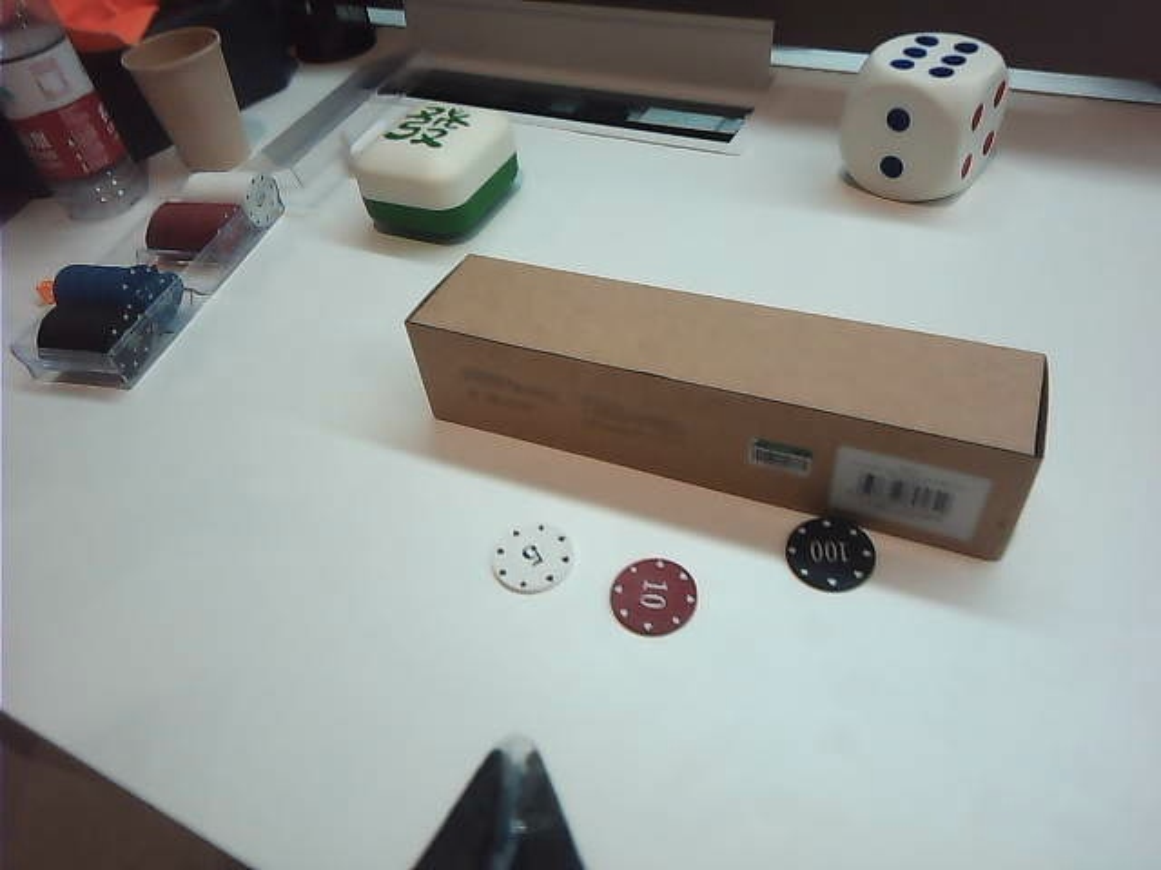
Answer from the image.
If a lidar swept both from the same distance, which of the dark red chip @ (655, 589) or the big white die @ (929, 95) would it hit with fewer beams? the dark red chip
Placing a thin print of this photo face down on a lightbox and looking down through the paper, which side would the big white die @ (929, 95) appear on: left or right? left
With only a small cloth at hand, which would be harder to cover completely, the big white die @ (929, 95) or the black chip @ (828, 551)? the big white die
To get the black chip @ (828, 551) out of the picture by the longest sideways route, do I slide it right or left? left
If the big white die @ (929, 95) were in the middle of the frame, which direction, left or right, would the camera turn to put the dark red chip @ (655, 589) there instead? left
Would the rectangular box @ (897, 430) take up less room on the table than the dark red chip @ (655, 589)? no
